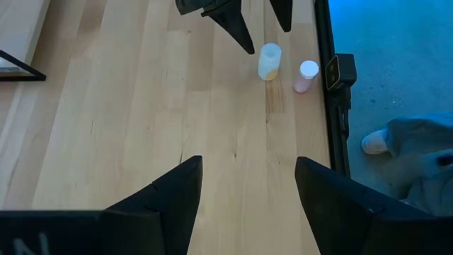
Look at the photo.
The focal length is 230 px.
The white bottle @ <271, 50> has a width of 3.2 cm.
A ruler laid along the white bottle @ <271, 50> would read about 6.3 cm.
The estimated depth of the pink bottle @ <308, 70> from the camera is 33.0 cm.
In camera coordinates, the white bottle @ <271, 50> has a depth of 34.6 cm.
